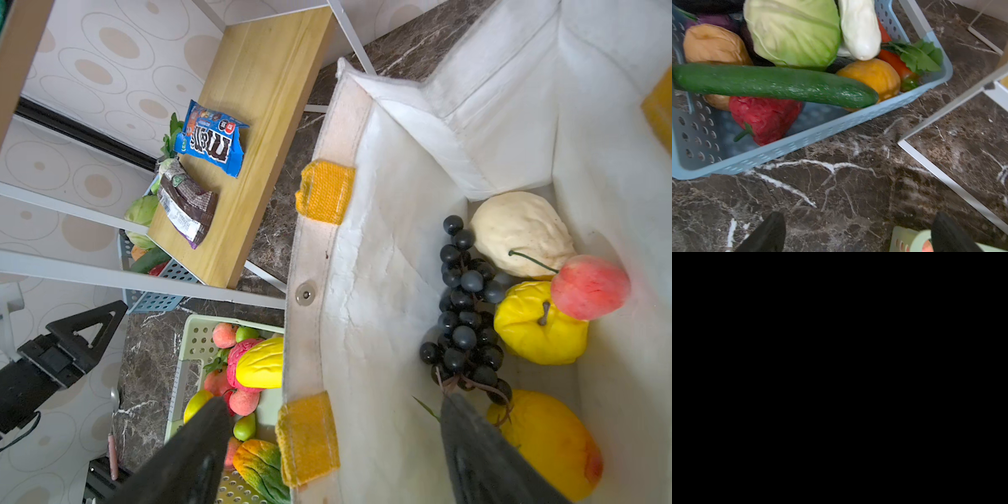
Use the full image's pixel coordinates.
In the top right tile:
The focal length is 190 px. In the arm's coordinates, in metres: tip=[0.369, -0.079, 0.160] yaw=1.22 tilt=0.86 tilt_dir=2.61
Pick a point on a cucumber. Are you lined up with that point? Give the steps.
Cucumber: pixel (772, 84)
Going straight down, the gripper lands at: (830, 209)
Offset right in the image: about -0.065 m
Offset up in the image: about 0.102 m
Image right, in the arm's axes = (cos(yaw), sin(yaw)) = (cos(1.22), sin(1.22)) = (0.344, 0.939)
Image up, in the arm's axes = (-sin(yaw), cos(yaw)) = (-0.939, 0.344)
Move = offset right * image right + offset up * image up = -0.065 * (0.344, 0.939) + 0.102 * (-0.939, 0.344) = (-0.118, -0.026) m
Target = tip + move = (0.369, -0.079) + (-0.118, -0.026) = (0.251, -0.105) m
Distance to move = sqrt((-0.118)^2 + (-0.026)^2) = 0.121 m
Lined up (within 0.02 m)? 0.121 >= 0.02, so no
